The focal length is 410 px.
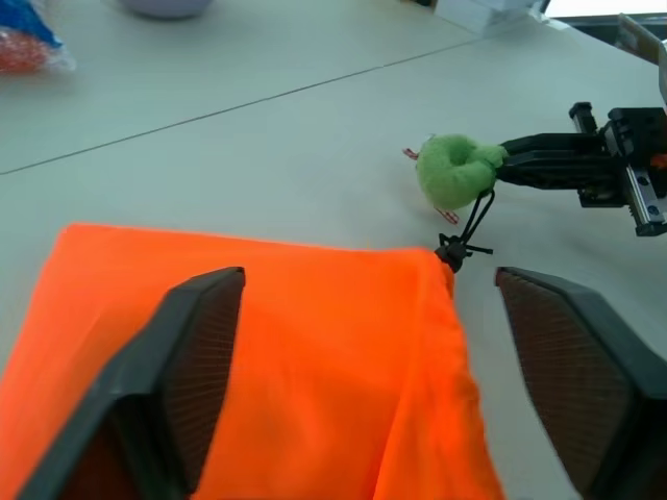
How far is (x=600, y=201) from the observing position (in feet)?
0.84

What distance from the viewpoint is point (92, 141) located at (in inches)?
10.66

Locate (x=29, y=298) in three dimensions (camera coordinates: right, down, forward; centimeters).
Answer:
(-13.6, 2.1, 18.4)

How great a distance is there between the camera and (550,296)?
0.08 meters

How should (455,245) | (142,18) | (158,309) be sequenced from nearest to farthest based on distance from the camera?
1. (158,309)
2. (455,245)
3. (142,18)

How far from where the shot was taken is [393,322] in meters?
0.19

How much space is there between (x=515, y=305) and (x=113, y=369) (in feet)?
0.28

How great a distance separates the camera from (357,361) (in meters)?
0.17

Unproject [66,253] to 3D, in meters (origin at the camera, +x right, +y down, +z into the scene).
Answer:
(-0.120, 0.001, 0.183)

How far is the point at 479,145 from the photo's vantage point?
0.26m

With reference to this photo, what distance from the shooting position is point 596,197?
25.7 centimetres

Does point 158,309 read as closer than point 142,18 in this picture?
Yes

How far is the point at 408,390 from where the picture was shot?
164 millimetres

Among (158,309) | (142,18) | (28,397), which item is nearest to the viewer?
(158,309)

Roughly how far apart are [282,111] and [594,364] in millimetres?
308

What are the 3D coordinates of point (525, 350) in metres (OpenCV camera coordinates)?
(0.043, 0.022, 0.091)

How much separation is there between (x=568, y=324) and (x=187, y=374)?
6.7cm

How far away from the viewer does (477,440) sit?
15.1cm

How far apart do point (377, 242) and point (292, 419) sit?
12.3cm

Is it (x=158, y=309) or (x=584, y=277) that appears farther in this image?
(x=584, y=277)

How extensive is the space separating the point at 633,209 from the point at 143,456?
0.27 metres

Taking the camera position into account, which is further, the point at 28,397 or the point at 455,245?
the point at 455,245

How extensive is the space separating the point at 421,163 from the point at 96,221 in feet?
0.61
